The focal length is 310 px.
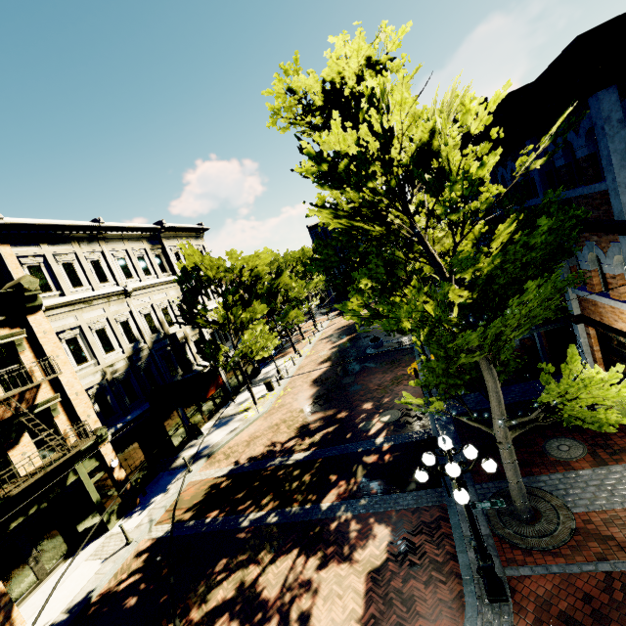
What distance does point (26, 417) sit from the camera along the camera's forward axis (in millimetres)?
12172

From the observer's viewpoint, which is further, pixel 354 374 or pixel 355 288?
pixel 354 374

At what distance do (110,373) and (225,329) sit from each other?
293 inches

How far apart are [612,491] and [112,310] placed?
2165cm

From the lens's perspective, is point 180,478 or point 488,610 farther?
point 180,478

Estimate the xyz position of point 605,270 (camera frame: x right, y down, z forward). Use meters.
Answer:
(7.08, -1.03, 7.57)

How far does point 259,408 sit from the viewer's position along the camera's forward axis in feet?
68.4

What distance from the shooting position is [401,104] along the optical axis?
225 inches

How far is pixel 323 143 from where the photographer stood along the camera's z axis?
6316mm

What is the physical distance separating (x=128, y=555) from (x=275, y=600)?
23.9ft

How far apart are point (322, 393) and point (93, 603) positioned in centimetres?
1311

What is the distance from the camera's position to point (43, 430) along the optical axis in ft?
41.9

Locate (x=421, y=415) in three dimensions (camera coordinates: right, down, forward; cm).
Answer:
(473, 447, 1369)

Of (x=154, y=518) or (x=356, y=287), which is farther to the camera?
(x=154, y=518)

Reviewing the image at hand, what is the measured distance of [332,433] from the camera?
48.9 ft

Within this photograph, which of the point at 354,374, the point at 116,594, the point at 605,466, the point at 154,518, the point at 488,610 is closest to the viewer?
the point at 488,610

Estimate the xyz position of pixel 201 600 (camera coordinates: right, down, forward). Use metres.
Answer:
(-3.22, 8.25, 8.99)

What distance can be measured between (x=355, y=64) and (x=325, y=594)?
1702 centimetres

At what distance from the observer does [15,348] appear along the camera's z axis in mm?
12695

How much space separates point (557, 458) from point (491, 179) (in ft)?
33.3

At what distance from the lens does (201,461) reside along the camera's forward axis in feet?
55.2

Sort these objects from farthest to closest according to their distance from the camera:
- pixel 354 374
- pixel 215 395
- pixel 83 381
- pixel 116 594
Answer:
pixel 215 395, pixel 354 374, pixel 83 381, pixel 116 594

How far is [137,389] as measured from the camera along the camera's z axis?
58.2ft
